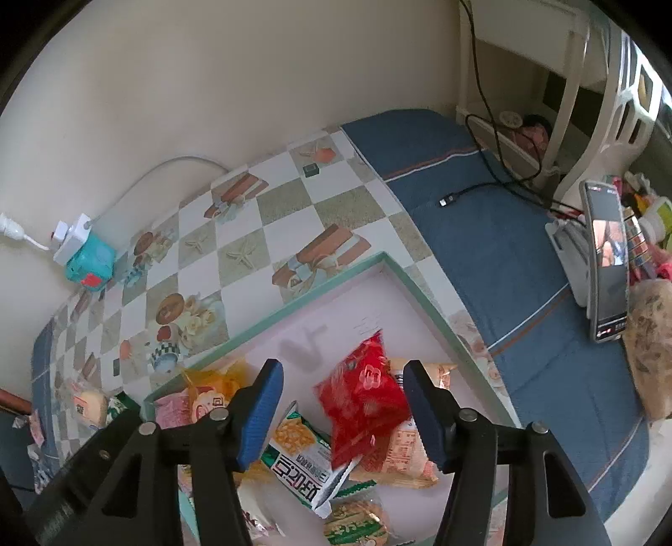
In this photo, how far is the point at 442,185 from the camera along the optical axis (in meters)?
0.277

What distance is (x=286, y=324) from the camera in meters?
0.234

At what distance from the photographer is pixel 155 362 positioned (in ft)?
0.809

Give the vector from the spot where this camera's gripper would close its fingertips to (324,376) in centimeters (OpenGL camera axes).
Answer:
(-1.4, -3.3, -8.3)

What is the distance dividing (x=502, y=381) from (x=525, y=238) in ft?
0.536

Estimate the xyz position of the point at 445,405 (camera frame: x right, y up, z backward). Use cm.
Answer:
(3.5, -3.7, -7.5)

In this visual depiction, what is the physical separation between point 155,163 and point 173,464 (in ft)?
1.375

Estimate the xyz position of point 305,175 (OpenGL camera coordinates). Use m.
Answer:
(-0.047, 0.163, -0.321)

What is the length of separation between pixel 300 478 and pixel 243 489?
67 mm

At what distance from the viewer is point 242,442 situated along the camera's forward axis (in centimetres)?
6.3

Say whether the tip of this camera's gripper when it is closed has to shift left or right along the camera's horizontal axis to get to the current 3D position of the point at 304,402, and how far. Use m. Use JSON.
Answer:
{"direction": "left", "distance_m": 0.032}

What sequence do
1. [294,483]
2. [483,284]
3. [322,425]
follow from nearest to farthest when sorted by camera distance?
1. [294,483]
2. [322,425]
3. [483,284]

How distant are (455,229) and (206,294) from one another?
11.27 inches

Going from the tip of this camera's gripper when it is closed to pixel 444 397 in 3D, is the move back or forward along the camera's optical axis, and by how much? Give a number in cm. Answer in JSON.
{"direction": "back", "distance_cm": 4.9}

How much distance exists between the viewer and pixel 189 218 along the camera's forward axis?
1.095ft

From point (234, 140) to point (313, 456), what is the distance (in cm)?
42.0

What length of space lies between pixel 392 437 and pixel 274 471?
0.095 metres

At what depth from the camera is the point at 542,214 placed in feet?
0.790

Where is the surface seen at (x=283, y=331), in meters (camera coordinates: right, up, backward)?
(-0.053, -0.033, -0.234)

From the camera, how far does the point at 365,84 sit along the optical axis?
314 millimetres

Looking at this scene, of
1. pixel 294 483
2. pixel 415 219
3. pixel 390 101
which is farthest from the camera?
pixel 390 101

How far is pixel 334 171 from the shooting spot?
0.314 meters

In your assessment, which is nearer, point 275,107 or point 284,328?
point 284,328

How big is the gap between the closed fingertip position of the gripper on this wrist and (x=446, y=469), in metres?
0.078

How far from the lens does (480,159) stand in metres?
0.290

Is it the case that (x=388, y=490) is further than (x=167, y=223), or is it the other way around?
(x=167, y=223)
